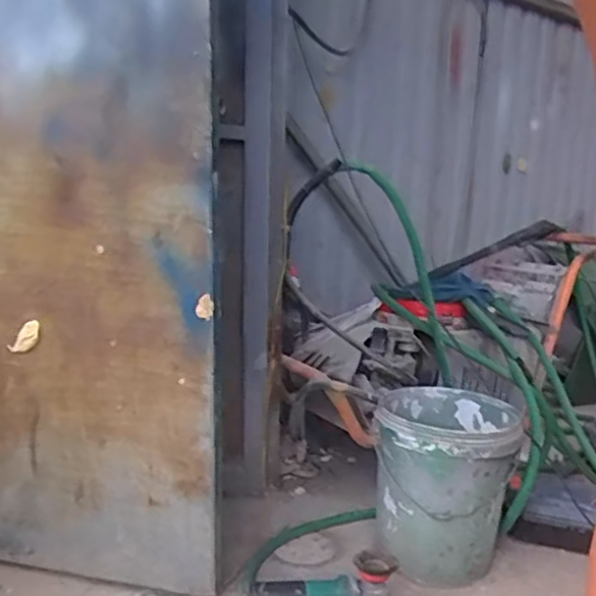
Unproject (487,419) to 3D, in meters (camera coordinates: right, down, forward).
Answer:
(0.429, 0.274, 1.468)

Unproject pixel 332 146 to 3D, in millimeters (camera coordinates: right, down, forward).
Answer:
(108, -445, 2053)

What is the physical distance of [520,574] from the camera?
4.475 feet

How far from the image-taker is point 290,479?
1818 mm

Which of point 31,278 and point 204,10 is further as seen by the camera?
point 31,278

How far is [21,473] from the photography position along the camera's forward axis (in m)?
1.341

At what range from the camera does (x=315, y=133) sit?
1.925m

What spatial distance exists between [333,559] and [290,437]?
475 millimetres

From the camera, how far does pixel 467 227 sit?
8.186 feet

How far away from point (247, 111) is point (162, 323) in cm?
61.9

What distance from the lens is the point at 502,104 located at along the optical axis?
2534mm

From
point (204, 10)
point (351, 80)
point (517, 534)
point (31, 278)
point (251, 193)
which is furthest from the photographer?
point (351, 80)

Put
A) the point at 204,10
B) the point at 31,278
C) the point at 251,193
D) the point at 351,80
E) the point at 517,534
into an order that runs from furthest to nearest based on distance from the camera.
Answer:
the point at 351,80, the point at 251,193, the point at 517,534, the point at 31,278, the point at 204,10

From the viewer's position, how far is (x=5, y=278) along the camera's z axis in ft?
4.198

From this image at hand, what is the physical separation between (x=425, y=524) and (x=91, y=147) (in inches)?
36.61

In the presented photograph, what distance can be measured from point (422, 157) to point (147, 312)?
142.5 cm

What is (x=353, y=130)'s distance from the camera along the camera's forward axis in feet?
6.822

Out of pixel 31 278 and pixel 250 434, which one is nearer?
pixel 31 278

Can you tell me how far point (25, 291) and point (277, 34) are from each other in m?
0.863

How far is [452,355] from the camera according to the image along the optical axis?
1.751 meters

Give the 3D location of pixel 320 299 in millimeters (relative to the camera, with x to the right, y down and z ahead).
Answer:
(75, 7, 2175)

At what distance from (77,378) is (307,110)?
3.203ft

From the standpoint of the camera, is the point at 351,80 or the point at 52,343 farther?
the point at 351,80
